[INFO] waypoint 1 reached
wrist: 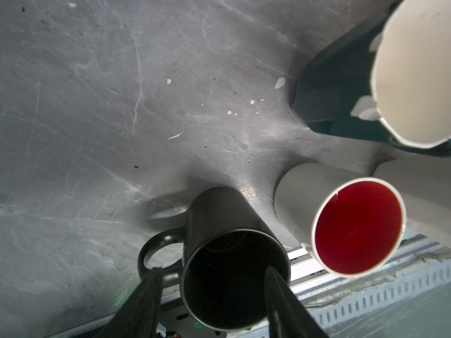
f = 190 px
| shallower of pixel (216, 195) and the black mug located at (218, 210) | black mug located at (218, 210) |
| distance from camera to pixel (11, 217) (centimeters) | 19 |
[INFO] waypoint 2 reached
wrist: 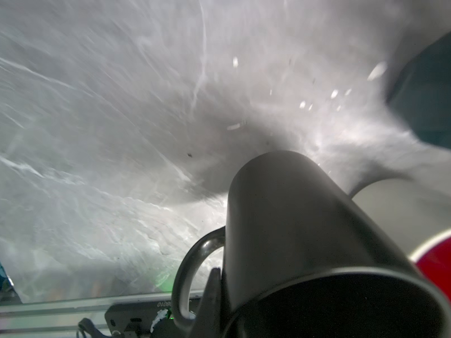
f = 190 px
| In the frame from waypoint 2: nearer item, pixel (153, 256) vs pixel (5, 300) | pixel (153, 256) |
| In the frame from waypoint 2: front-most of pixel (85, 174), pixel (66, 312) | pixel (85, 174) |
